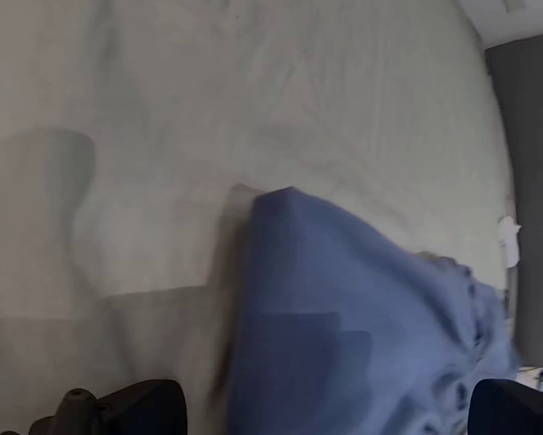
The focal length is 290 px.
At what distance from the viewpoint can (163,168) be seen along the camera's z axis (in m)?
0.119

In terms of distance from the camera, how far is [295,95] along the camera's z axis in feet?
0.605

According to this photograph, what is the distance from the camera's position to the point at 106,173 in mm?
102

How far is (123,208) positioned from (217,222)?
4.3cm

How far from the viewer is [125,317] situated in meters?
0.100

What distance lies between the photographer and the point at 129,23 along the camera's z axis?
4.32 inches

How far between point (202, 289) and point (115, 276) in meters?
0.038

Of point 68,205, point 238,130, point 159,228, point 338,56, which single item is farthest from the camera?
point 338,56

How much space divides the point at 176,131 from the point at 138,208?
38 mm

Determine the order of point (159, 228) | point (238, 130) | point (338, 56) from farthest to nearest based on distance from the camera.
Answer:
point (338, 56) → point (238, 130) → point (159, 228)

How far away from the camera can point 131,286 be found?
0.340 ft

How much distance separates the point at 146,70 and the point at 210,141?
0.045 m

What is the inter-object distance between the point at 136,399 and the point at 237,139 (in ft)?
0.400

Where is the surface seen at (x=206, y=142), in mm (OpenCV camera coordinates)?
(-31, -35, 135)

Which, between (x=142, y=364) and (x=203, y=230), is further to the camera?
(x=203, y=230)

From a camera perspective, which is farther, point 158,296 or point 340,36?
point 340,36

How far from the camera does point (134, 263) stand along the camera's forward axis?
10.6 cm

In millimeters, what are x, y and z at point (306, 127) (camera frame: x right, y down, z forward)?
(22, -60, 187)

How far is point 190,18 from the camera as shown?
0.133 metres

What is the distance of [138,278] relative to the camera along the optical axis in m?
0.106

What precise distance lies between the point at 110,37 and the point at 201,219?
9.3cm

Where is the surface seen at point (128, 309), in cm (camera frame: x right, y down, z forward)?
(-5.6, 3.3, 10.2)

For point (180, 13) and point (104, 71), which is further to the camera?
point (180, 13)
